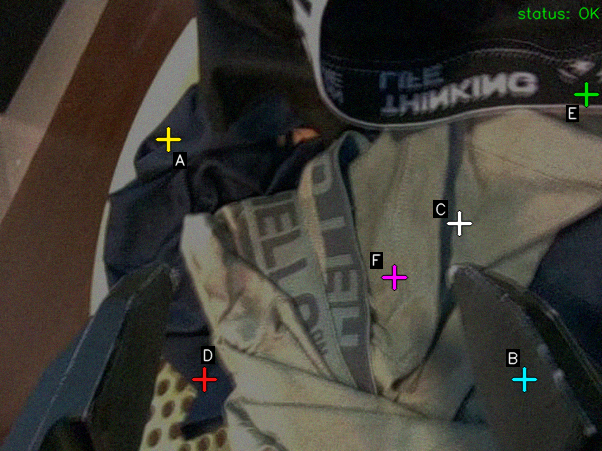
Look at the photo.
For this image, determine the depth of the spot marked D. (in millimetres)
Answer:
The camera's distance to the spot marked D comes out to 250 millimeters.
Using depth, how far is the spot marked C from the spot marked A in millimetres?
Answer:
The estimated distance from the spot marked A to the spot marked C is 158 millimeters.
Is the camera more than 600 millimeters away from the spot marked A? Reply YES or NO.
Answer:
NO
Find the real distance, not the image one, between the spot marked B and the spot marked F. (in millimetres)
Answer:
Measured in 3D, the distance from the spot marked B to the spot marked F is 121 millimeters.
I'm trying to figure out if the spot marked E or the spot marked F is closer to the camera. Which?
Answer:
Of the spot marked E and the spot marked F, the camera is closer to the spot marked E.
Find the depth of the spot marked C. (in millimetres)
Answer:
The depth of the spot marked C is 189 millimeters.
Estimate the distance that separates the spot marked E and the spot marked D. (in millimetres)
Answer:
The Euclidean distance from the spot marked E to the spot marked D measures 210 millimeters.
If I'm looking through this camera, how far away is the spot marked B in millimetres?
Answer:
Relative to the camera, the spot marked B sits at a depth of 83 millimeters.
